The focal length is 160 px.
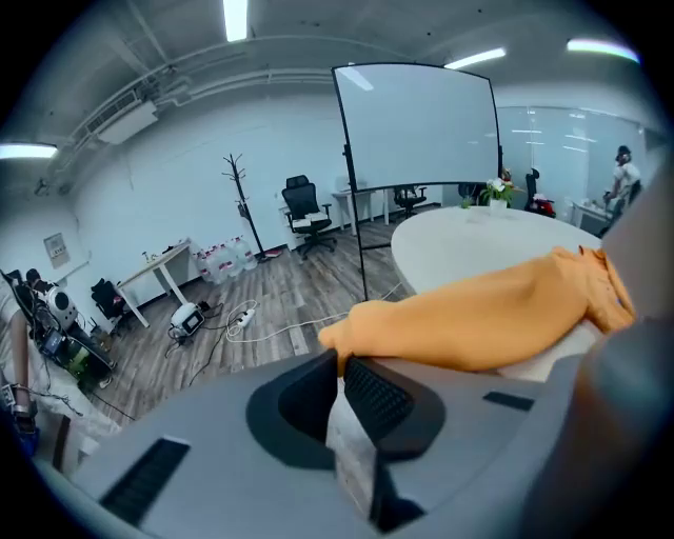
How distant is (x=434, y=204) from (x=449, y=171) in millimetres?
3661

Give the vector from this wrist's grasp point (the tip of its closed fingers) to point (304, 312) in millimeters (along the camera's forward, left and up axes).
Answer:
(1203, 284, -297)

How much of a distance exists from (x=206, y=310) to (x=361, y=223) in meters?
3.053

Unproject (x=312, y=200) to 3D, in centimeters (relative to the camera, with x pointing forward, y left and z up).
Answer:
(231.5, 38.6, 108.8)

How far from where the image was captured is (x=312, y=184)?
7.394ft

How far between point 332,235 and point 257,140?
204.6 centimetres

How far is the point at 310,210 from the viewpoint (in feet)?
7.682

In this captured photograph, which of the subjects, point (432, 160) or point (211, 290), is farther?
point (211, 290)

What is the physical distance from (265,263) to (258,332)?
145.1cm

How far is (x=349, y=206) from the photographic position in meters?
2.524

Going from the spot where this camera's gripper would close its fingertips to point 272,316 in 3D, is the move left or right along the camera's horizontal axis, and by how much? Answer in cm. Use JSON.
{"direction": "left", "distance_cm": 58.8}

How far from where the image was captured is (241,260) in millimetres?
2311

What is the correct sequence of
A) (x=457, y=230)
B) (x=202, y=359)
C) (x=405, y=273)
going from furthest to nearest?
(x=202, y=359), (x=457, y=230), (x=405, y=273)

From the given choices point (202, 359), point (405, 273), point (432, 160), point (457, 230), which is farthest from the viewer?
point (202, 359)

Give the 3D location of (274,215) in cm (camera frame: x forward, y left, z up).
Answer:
(241.0, 102.4, 90.9)

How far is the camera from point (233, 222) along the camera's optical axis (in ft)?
7.267

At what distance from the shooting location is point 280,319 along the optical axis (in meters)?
1.284

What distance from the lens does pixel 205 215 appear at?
6.599 feet

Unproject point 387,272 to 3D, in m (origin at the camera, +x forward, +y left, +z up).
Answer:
(1.583, -0.508, -0.012)

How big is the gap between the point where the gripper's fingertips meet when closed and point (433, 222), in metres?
0.550

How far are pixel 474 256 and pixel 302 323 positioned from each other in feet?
3.839

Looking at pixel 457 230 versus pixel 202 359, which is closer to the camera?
pixel 457 230

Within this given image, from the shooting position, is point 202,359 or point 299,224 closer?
point 202,359

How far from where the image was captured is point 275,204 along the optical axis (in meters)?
2.354

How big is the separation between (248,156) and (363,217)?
7.929ft

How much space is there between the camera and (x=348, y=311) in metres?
1.231

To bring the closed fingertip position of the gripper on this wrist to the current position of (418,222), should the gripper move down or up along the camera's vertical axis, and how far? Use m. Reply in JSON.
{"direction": "up", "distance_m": 0.226}
